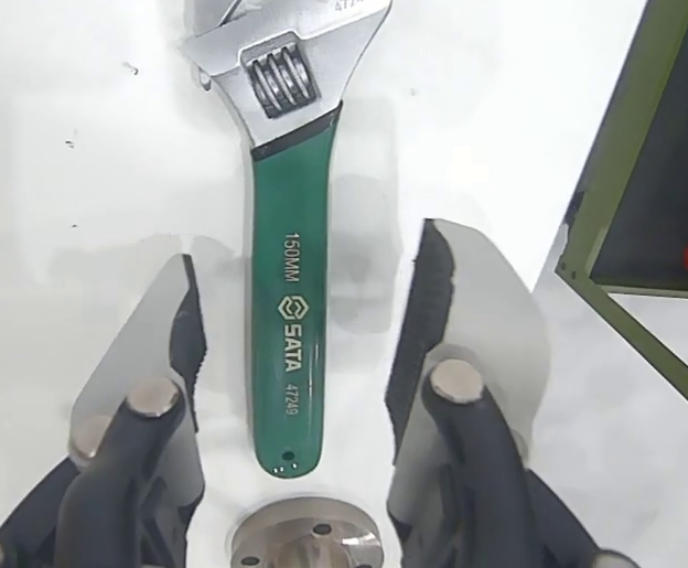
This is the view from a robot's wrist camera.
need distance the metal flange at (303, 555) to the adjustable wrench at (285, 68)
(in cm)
15.2cm
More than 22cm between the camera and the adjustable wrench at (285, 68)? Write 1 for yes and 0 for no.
0
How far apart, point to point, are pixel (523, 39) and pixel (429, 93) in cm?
2.3cm
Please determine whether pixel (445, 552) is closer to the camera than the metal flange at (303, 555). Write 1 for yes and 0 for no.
1
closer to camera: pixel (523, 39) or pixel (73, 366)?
pixel (523, 39)
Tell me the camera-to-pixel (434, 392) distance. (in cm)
8.5cm
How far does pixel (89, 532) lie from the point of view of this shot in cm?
6.6cm
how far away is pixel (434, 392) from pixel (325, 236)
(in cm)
5.0cm
